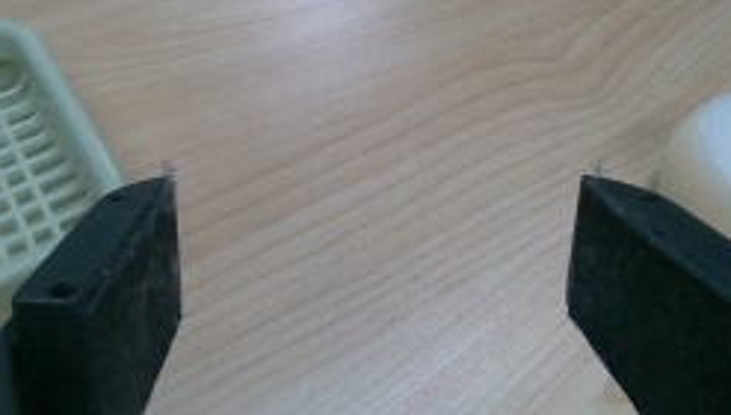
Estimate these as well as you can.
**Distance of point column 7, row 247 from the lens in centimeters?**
19.3 cm.

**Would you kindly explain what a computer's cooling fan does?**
It moves air through the computer to carry heat away from its components.

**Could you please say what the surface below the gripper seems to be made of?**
Wood, or a wood-look laminate.

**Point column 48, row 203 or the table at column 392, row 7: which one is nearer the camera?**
Pretty sure it's point column 48, row 203.

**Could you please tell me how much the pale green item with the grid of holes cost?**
Sorry, the photo can't show that.

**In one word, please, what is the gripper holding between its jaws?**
Nothing

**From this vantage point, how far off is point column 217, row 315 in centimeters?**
Approximately 20.7 cm.

